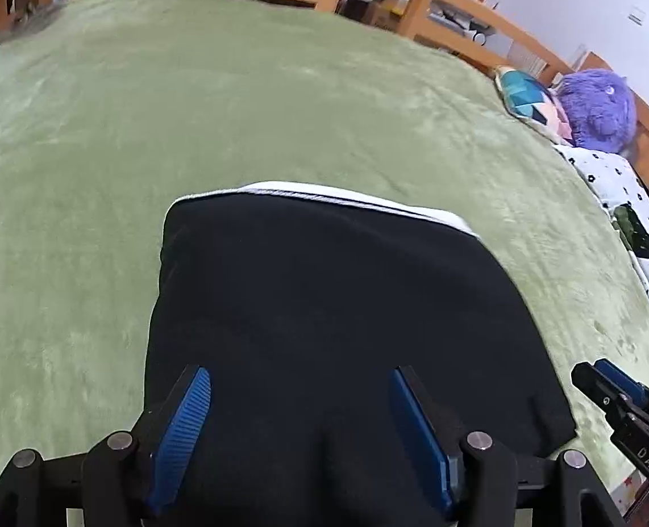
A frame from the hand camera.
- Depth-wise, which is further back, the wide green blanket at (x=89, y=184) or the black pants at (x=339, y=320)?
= wide green blanket
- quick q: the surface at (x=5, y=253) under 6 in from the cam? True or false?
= False
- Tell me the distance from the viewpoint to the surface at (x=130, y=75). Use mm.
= 432
